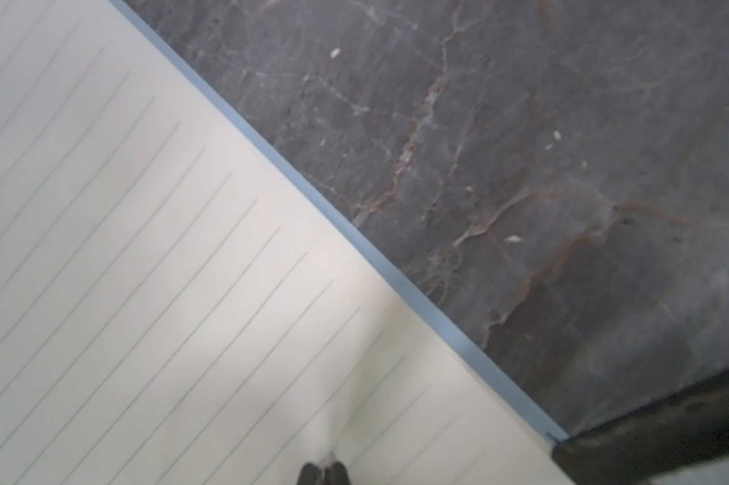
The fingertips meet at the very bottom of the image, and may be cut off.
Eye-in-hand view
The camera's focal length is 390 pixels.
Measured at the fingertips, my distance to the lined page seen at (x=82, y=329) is 7.1 cm.
